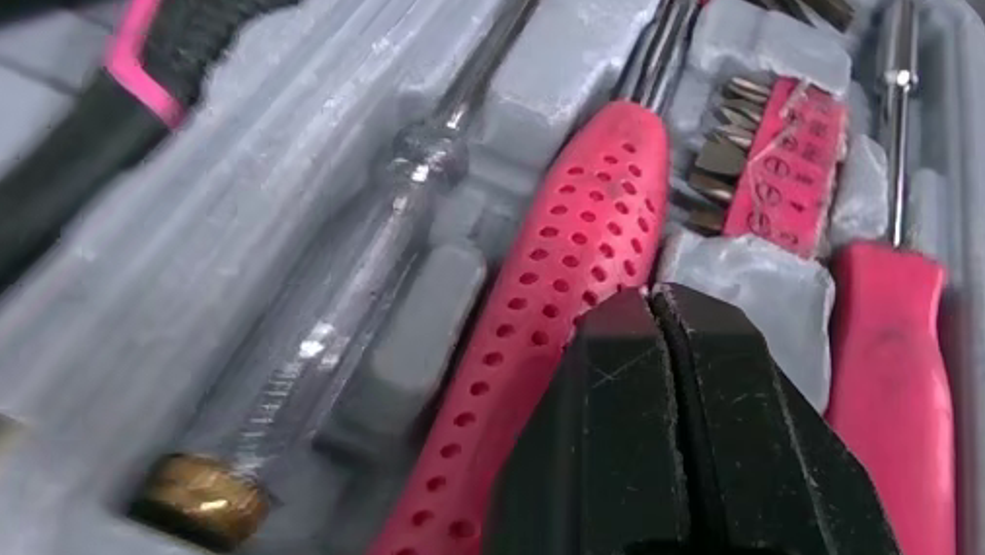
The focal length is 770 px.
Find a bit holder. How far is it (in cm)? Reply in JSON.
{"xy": [775, 156], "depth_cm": 15.4}
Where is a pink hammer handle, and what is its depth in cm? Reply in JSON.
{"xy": [581, 256], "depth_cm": 12.0}
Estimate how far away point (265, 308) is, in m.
0.107
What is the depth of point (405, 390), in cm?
10.9
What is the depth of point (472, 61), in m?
0.145
